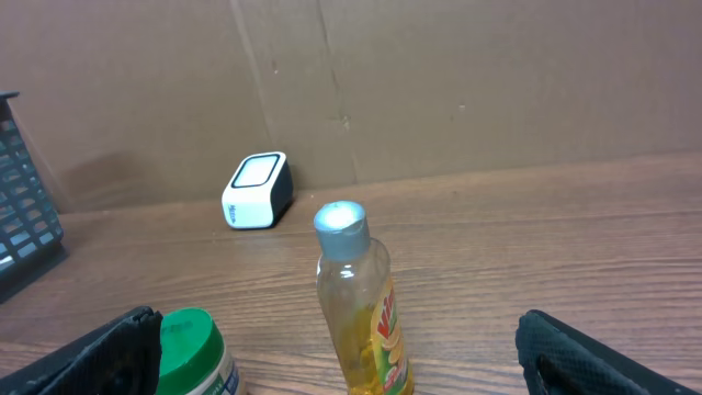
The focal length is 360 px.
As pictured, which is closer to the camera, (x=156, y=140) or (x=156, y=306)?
(x=156, y=306)

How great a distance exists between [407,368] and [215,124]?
0.577 meters

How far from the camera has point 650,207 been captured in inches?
16.35

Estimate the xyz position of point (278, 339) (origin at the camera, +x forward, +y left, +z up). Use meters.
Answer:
(0.352, 0.069, -0.143)

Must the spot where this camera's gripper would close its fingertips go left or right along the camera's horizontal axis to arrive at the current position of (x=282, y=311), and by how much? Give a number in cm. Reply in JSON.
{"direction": "left", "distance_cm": 7.2}

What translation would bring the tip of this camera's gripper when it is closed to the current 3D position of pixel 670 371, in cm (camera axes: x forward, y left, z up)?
(15.3, -22.7, -8.8)

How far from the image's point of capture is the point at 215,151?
27.78 inches

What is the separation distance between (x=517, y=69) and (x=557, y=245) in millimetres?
274

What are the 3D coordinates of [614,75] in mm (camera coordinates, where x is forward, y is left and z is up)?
(496, -376, 170)

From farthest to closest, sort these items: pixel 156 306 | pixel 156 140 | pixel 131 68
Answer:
pixel 156 140 → pixel 131 68 → pixel 156 306

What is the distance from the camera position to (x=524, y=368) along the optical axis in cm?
9.2

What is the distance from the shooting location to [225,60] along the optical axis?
2.023 feet

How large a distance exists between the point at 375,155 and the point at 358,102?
9.7 cm

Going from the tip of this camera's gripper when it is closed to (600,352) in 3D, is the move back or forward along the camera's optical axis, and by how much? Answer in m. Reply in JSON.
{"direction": "back", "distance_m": 0.026}

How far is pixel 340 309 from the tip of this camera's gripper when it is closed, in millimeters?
126

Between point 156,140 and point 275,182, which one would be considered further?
point 156,140

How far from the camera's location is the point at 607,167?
1.713 feet

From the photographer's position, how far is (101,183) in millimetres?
815

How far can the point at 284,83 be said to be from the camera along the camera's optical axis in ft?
2.004

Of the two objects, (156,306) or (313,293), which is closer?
(313,293)

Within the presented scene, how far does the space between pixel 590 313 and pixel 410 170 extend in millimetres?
370

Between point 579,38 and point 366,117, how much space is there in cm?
32.3

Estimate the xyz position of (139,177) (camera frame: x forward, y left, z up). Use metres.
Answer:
(0.780, 0.459, 0.041)

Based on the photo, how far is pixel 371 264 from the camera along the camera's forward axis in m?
0.213

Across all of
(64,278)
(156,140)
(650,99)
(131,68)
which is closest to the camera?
(650,99)

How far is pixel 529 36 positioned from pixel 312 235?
0.420 m

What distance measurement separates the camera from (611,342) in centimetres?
27.5
